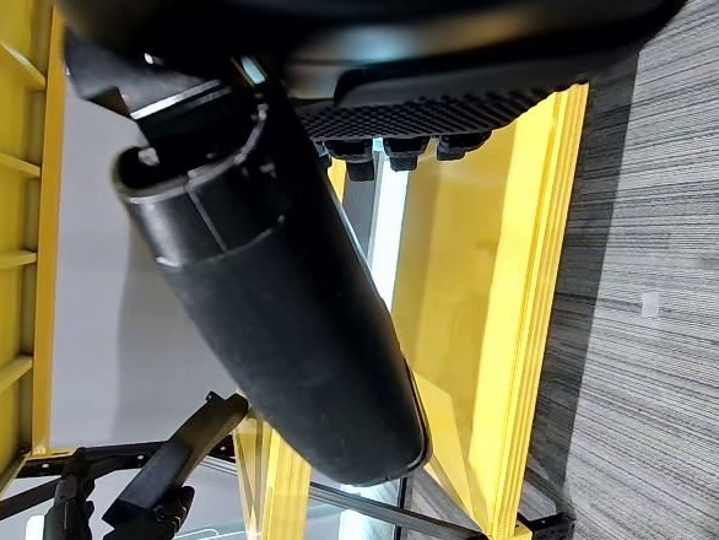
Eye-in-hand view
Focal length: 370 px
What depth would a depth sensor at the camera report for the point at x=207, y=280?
6.4 cm

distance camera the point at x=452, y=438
72.3 cm

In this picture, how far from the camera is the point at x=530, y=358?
59.6 cm

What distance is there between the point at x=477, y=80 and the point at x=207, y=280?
5.6 cm

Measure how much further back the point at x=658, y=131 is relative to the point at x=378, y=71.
53.3 cm

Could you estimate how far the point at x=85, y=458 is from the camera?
72.1 cm

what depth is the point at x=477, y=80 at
6.0 cm

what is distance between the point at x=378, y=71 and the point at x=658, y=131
74.6 cm

